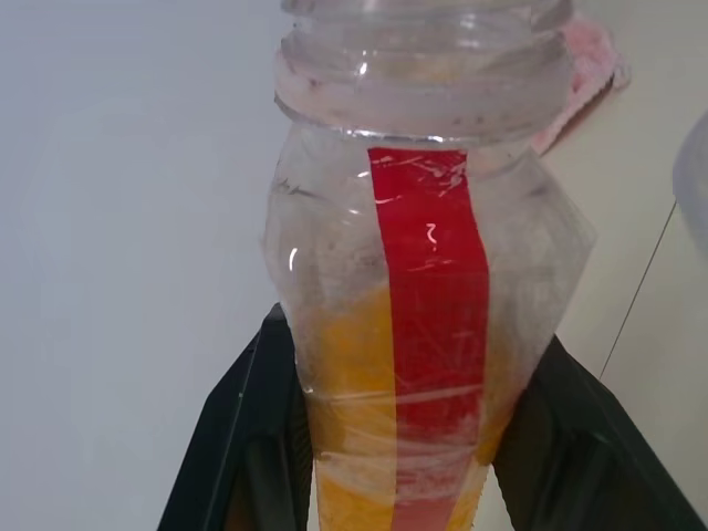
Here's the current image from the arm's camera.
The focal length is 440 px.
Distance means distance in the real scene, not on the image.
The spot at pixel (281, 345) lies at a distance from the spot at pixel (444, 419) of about 27 millimetres.
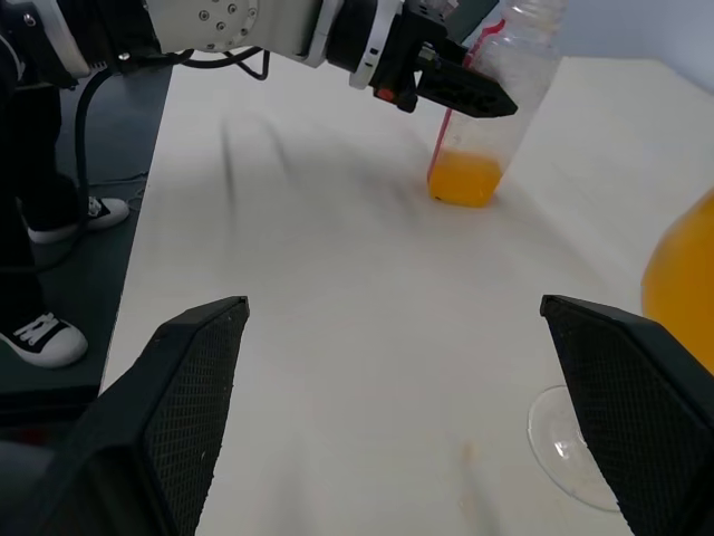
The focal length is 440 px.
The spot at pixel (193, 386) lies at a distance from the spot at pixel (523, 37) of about 313 millimetres.
